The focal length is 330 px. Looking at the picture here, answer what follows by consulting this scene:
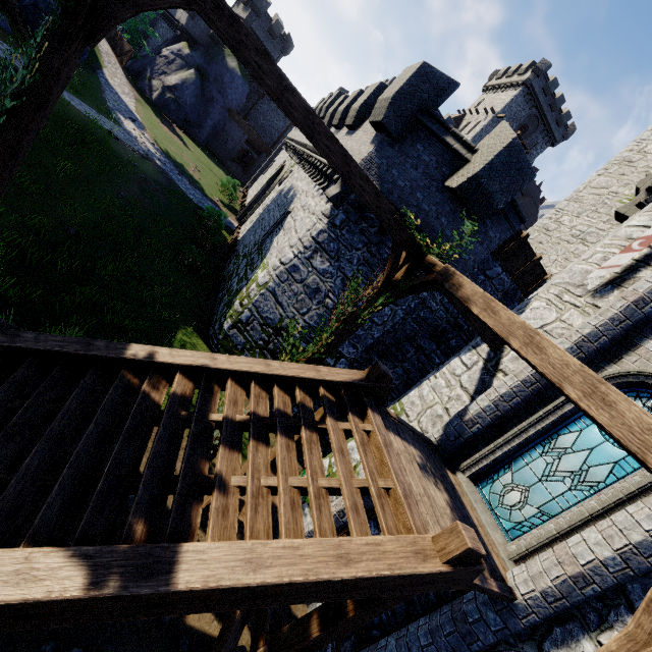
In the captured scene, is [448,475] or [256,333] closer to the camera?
[448,475]

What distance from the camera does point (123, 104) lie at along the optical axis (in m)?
28.0

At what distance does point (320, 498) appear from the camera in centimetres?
405

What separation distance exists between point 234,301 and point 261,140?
39394 mm

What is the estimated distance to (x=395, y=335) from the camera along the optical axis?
12.7 metres

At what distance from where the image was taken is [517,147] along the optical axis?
27.2ft

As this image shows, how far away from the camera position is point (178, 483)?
11.9 feet

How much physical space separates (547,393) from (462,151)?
6754 millimetres

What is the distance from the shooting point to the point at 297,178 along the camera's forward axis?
19266 millimetres

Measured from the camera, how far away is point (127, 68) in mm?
39125

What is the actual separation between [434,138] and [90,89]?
2799 cm

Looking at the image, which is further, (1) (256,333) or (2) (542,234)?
(2) (542,234)

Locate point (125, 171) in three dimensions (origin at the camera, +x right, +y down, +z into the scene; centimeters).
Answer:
(-1049, -809, 1708)

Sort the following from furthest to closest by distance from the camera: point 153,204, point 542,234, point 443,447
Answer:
point 153,204
point 542,234
point 443,447

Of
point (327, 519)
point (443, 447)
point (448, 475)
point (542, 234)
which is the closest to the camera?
point (327, 519)

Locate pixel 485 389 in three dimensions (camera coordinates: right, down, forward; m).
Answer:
(3.87, 1.54, 7.91)

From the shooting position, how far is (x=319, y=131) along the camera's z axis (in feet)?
16.9

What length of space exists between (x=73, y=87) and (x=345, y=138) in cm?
2028

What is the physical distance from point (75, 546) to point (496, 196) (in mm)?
10611

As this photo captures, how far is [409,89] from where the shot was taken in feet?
30.3

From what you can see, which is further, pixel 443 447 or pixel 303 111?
pixel 443 447

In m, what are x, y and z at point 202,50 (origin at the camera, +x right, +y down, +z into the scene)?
(-14.89, -33.15, 39.22)

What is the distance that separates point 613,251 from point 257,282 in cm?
1058
